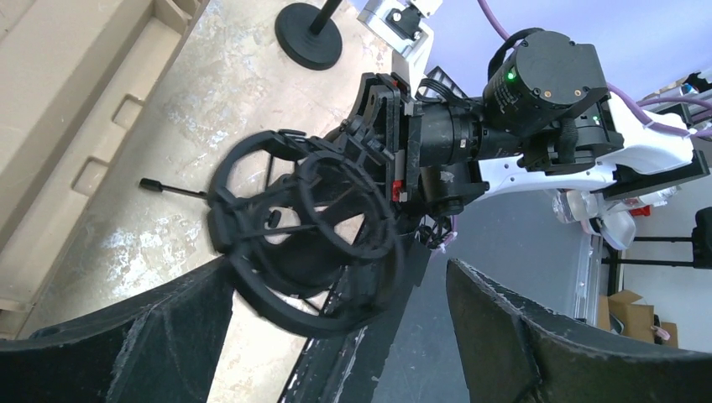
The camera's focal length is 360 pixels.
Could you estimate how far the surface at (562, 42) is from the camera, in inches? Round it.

~10 inches

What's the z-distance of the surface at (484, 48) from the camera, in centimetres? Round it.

~65 centimetres

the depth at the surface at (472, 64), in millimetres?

~684 millimetres

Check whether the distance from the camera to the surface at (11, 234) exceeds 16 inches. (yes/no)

no

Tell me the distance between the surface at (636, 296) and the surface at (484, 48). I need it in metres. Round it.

~2.13 metres

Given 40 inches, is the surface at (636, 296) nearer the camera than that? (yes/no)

no

